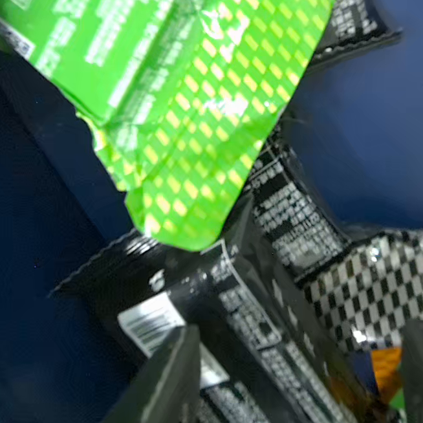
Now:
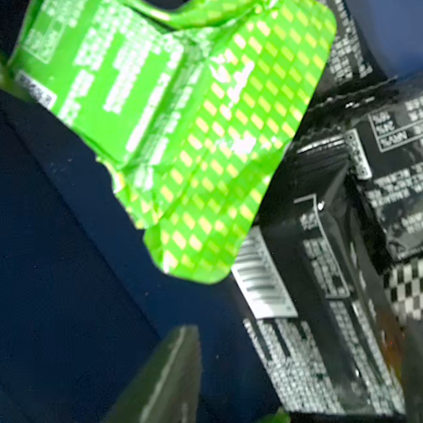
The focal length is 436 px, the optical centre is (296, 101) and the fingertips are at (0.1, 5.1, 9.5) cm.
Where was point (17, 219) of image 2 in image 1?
[0, 181]
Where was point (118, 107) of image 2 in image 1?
[100, 59]
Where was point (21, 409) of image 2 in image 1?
[8, 391]
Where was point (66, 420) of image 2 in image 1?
[57, 398]
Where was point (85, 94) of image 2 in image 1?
[65, 43]
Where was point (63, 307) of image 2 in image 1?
[50, 278]
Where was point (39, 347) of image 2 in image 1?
[25, 318]
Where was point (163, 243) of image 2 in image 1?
[146, 207]
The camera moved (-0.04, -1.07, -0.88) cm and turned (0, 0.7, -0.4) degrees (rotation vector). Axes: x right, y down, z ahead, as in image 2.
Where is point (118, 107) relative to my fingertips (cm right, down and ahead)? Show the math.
In image 1: (100, 59)
Lens distortion: small, but non-square pixels can throw off triangulation
Depth: about 10.1 cm
Right of the camera = (x - centre x) * depth / focal length = (118 - 296) * 10.1 / 436 = -4.1 cm
Down from the camera = (y - centre y) * depth / focal length = (107 - 101) * 10.1 / 436 = 0.1 cm
Offset = (right, down, depth) - fingertips = (-4.1, 0.1, 10.1) - (0.1, 5.1, 9.5) = (-4.2, -5.0, 0.6) cm
Would closing now pinch that exact spot? no
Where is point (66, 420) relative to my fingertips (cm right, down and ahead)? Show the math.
In image 1: (57, 398)
Lens distortion: small, but non-square pixels can throw off triangulation
Depth: about 9.7 cm
Right of the camera: about -5.1 cm
Down from the camera: about 6.6 cm
Offset = (right, down, depth) - fingertips = (-5.1, 6.6, 9.7) - (0.1, 5.1, 9.5) = (-5.2, 1.5, 0.2) cm
Would closing now pinch that exact spot? no
